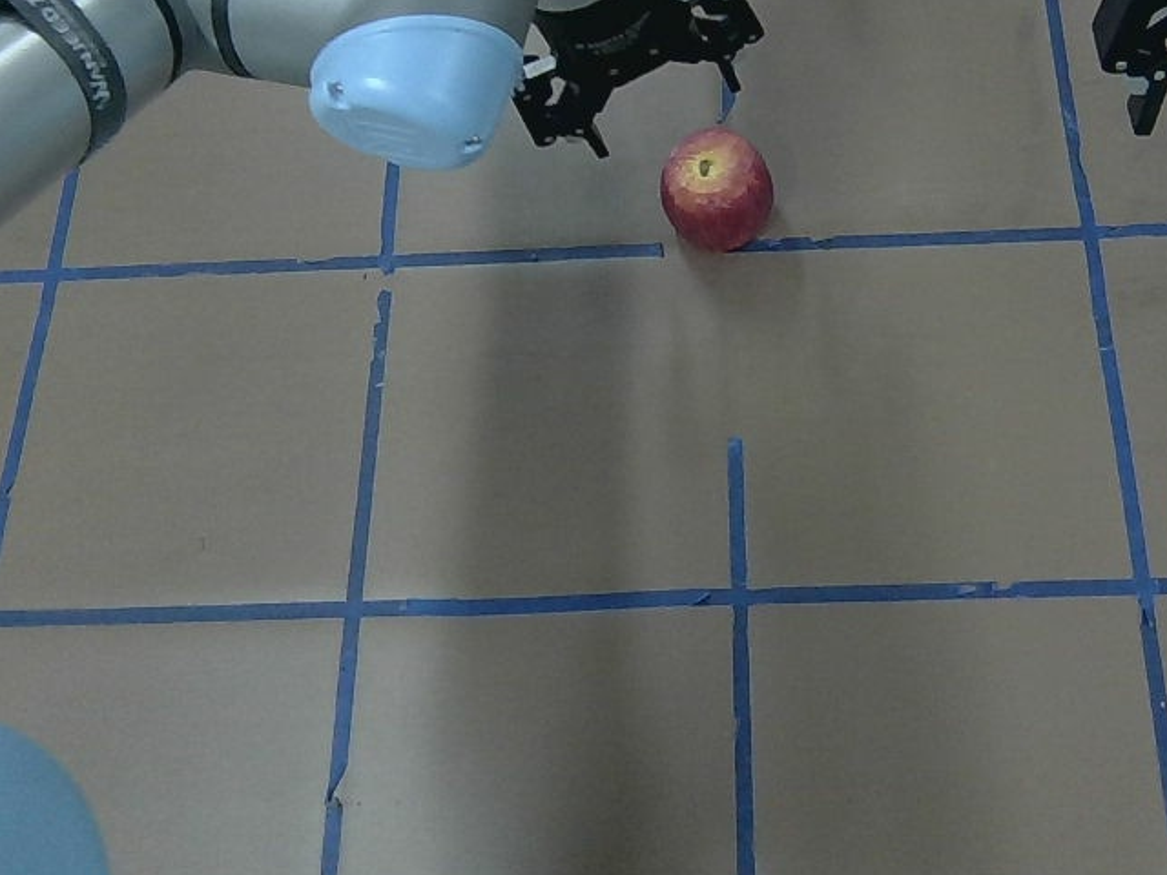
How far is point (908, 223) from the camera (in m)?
0.89
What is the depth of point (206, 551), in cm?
81.4
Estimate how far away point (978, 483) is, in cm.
80.5
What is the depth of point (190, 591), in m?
0.80
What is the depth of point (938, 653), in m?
0.77
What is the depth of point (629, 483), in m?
0.82
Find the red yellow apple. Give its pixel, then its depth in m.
(717, 183), 0.840 m
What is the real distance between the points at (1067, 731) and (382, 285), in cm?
52.9
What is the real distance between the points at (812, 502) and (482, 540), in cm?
21.1
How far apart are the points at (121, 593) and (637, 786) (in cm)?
34.9
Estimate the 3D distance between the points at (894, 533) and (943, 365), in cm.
11.7
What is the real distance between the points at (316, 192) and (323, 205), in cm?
1.3
